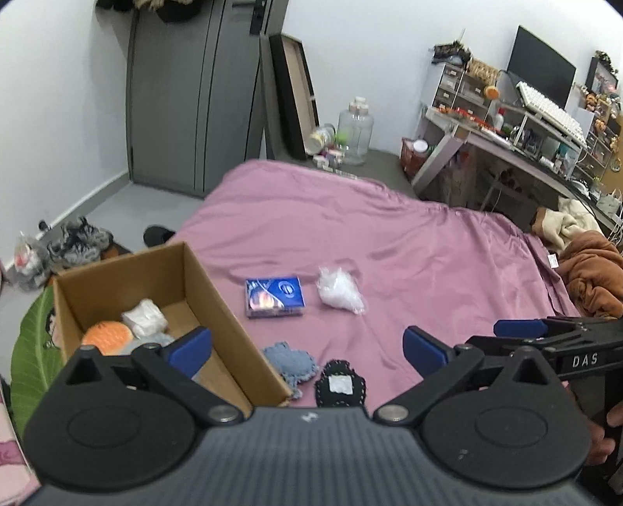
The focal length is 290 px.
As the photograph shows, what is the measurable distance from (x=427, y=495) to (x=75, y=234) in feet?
4.036

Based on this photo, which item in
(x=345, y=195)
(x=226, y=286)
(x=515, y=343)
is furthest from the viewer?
(x=345, y=195)

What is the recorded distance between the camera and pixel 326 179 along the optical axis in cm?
68.2

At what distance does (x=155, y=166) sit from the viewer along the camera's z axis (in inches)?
53.76

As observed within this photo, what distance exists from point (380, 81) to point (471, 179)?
0.526 meters

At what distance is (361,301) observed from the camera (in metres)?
0.410

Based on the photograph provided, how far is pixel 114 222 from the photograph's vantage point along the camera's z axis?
1.136 meters

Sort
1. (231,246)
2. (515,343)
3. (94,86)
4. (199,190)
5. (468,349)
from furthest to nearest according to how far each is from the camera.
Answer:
(199,190) → (94,86) → (231,246) → (515,343) → (468,349)

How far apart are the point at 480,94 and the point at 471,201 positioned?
0.434 metres

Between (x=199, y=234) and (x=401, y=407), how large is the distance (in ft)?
1.454

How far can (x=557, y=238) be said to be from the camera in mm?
606

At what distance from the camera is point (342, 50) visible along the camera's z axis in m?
0.941

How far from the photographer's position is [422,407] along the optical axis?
0.201 ft

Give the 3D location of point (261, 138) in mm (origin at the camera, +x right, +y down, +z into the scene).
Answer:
(-222, -508, 1209)

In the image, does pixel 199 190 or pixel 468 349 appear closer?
pixel 468 349

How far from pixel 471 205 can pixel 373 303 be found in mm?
875

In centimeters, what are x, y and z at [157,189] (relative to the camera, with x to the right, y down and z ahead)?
(-84.7, -35.6, 141.8)

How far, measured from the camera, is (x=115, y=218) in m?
1.155

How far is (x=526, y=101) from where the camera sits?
0.697 m

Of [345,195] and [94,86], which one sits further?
[94,86]

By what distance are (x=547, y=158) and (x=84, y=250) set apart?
6.176ft

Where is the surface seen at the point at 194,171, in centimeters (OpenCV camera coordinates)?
(-59.3, -41.6, 135.7)
